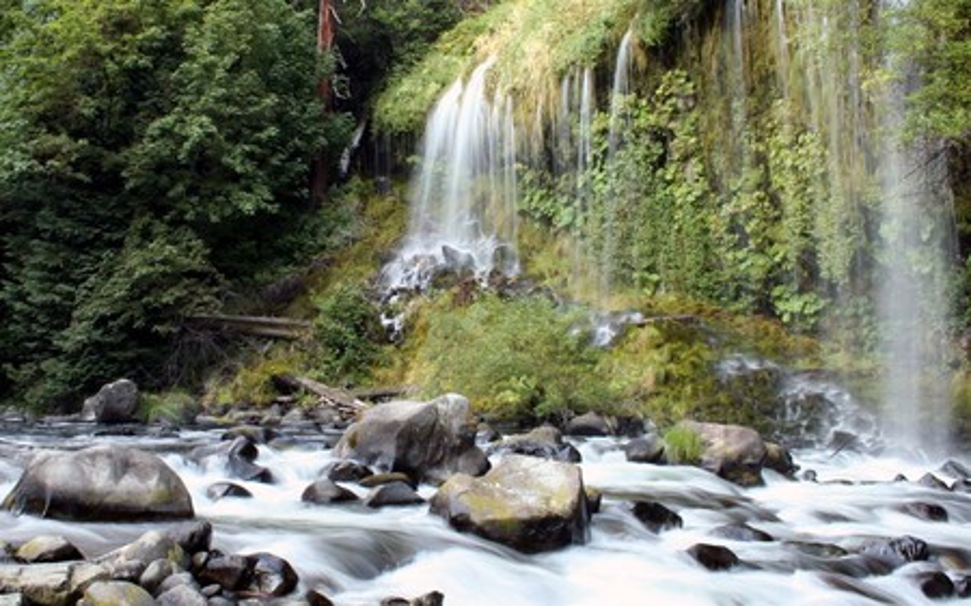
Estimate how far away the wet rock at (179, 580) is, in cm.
508.6
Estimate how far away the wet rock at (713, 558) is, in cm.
669.5
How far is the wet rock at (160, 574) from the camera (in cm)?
512.1
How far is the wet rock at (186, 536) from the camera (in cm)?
577.3
